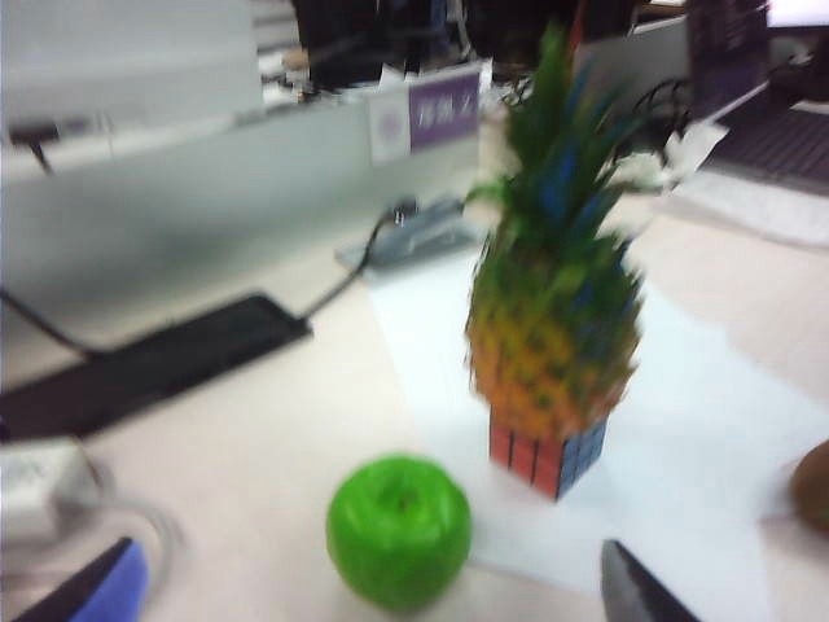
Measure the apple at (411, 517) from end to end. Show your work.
Physical size ≈ 7.4 cm
Edge pixels: (347, 583), (450, 479)
Size in pixels = √((450 − 347)² + (583 − 479)²) = 146 px
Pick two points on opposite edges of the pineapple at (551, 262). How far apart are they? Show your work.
Physical size ≈ 7.6 cm
Edge pixels: (479, 261), (623, 264)
Size in pixels = √((623 − 479)² + (264 − 261)²) = 144 px
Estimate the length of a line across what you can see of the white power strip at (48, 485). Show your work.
Physical size ≈ 6.6 cm
Edge pixels: (45, 439), (52, 541)
Size in pixels = √((52 − 45)² + (541 − 439)²) = 102 px
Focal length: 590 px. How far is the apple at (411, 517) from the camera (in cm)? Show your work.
Distance = focal length × physical size / size in pixels = 590 × 7.4 / 146 = 29.9 cm
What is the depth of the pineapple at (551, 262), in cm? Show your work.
Distance = focal length × physical size / size in pixels = 590 × 7.6 / 144 = 31.1 cm
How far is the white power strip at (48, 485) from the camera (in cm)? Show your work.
Distance = focal length × physical size / size in pixels = 590 × 6.6 / 102 = 38.2 cm
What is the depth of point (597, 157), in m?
0.28
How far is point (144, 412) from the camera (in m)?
0.47
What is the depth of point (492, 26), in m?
1.05
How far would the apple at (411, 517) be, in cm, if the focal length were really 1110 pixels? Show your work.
Distance = focal length × physical size / size in pixels = 1110 × 7.4 / 146 = 56.3 cm
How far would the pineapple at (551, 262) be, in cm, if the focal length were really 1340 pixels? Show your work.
Distance = focal length × physical size / size in pixels = 1340 × 7.6 / 144 = 70.7 cm
